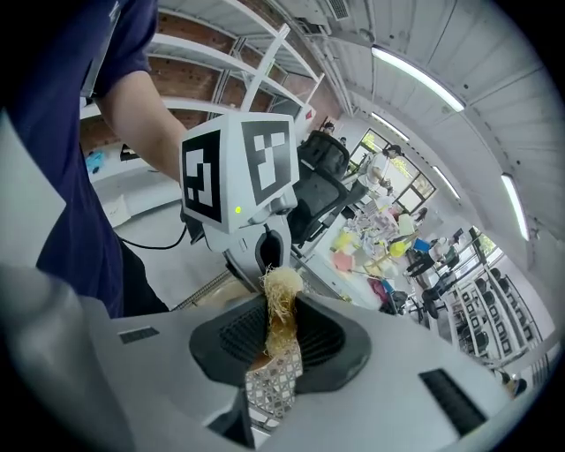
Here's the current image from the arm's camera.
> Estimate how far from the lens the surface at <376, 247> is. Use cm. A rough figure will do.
75 centimeters.
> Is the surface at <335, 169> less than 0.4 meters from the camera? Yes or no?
No.
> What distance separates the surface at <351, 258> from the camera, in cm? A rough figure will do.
61 centimeters.
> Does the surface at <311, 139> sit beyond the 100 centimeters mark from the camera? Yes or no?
No.
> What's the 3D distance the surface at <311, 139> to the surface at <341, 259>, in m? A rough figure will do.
0.64 meters.
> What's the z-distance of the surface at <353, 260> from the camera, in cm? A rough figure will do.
60 centimeters.
